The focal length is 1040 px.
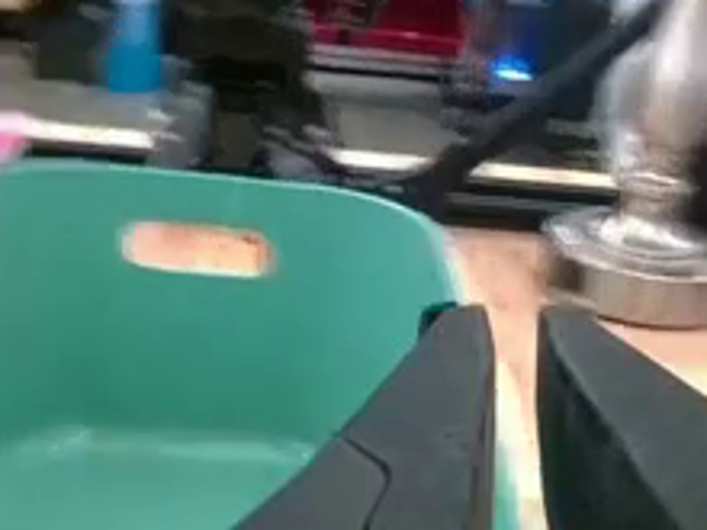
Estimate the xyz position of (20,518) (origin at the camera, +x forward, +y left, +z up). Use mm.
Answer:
(405, 123, -94)

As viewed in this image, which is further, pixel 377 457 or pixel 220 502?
pixel 220 502

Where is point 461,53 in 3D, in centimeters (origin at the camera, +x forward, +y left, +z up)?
(509.7, -54.2, 105.9)

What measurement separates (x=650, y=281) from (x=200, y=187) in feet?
1.067

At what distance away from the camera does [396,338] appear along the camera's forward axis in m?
0.419

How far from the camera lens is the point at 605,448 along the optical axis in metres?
0.079

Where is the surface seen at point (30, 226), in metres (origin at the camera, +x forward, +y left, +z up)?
(0.430, 0.129, 0.016)

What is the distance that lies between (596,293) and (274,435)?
0.278 m

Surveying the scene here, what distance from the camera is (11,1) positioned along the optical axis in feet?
6.569

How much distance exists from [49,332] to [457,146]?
0.409 metres

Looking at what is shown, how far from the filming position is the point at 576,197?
0.833 m

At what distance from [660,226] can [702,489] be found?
25.08 inches

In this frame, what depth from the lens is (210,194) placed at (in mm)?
436

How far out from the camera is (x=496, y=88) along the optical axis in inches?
193.37

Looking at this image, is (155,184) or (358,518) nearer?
(358,518)

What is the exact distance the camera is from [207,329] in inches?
17.74

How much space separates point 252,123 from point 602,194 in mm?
298

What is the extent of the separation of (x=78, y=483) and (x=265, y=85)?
0.387 metres

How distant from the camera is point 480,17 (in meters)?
4.881

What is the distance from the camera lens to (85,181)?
16.94 inches
